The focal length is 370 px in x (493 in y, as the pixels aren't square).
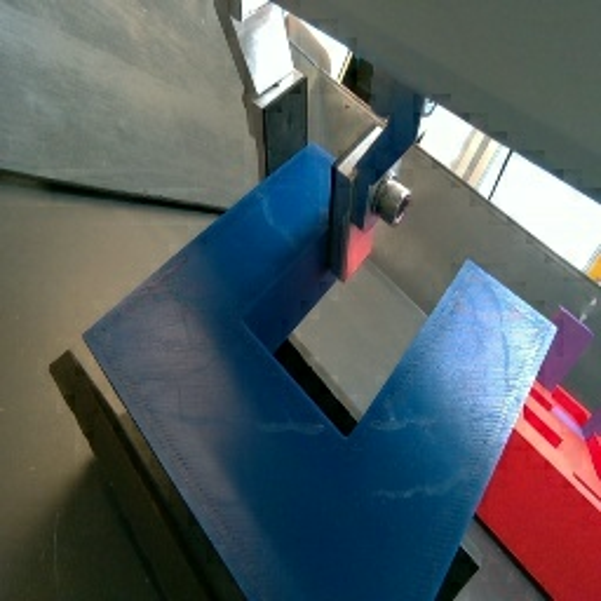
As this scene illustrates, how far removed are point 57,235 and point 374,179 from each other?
0.185 meters

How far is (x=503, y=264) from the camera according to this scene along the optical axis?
0.495 m

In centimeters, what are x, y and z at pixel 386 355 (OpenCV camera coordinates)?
(8.8, 4.0, 35.0)

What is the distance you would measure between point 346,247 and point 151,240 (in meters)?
0.179

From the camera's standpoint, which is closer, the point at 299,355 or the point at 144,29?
the point at 299,355

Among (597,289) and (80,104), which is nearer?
(80,104)

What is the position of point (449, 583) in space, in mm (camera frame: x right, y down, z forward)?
(54, 73, 125)

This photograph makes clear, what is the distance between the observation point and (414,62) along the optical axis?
0.217 feet

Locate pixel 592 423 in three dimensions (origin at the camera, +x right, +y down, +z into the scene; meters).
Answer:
(0.285, 0.089, 0.346)

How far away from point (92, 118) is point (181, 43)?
127 mm

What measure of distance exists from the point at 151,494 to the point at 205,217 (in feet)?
0.889

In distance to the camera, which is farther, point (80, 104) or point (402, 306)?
point (402, 306)

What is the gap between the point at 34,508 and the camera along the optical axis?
111mm

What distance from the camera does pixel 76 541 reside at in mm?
111

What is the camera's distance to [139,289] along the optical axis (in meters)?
0.110

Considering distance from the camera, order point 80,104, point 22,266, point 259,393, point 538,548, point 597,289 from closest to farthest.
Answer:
point 259,393, point 22,266, point 538,548, point 80,104, point 597,289

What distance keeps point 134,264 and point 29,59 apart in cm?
11.4

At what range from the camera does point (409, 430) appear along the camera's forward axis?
90 millimetres

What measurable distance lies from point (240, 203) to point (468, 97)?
0.276 feet

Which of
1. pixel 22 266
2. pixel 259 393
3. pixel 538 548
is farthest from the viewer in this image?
pixel 538 548

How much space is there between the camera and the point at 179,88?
0.330 m

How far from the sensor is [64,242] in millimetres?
205

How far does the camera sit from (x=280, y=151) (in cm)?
14.2
